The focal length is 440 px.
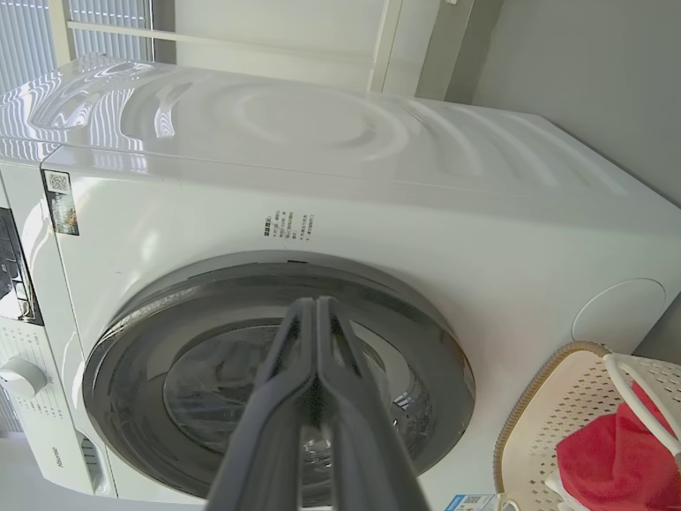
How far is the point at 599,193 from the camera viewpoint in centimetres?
48.6

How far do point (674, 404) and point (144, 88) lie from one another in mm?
646

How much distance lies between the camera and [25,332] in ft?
1.465

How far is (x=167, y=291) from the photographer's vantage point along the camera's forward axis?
39.7cm

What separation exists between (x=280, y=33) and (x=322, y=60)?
12.7 centimetres

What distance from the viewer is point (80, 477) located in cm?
57.6

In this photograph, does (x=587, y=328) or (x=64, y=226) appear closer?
(x=64, y=226)

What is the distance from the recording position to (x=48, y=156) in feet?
1.186

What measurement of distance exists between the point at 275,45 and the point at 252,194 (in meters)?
0.832

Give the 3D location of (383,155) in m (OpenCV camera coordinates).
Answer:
(0.047, -0.110, 0.479)

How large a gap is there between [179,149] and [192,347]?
8.65 inches

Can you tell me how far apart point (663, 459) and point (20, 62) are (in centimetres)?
142.9

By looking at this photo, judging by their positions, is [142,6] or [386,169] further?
[142,6]

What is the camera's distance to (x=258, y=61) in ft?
3.545

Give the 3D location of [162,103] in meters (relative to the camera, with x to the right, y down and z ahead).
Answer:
(-0.213, -0.182, 0.493)

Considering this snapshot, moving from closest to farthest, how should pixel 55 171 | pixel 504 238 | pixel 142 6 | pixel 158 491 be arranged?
pixel 55 171 < pixel 504 238 < pixel 158 491 < pixel 142 6

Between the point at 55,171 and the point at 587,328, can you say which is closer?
the point at 55,171

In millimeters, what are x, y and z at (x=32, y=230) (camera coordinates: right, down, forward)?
(-297, -23, 386)

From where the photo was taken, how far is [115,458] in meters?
0.557

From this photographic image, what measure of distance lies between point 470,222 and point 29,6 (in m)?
1.177

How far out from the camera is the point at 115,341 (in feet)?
1.401

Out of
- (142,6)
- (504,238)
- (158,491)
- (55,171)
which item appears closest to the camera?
(55,171)

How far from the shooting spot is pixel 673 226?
1.502 ft
